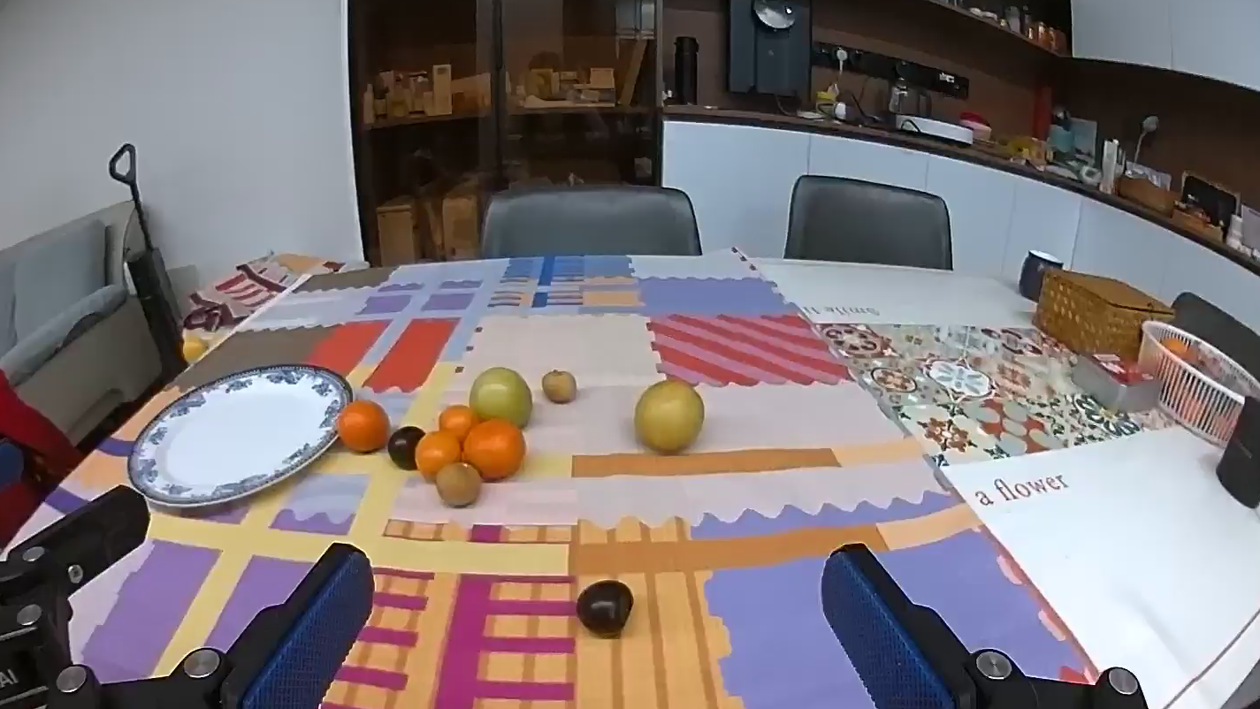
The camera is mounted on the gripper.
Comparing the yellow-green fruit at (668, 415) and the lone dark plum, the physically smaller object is the lone dark plum.
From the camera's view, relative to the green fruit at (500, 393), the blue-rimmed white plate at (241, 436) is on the left.
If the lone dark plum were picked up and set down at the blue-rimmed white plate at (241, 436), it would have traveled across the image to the left.
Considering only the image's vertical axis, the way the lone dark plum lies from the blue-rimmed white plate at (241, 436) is down.
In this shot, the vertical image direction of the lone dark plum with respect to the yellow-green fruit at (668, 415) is down.
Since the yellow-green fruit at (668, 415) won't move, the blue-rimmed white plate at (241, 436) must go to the right in the image to meet it.
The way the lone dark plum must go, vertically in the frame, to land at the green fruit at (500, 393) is up.
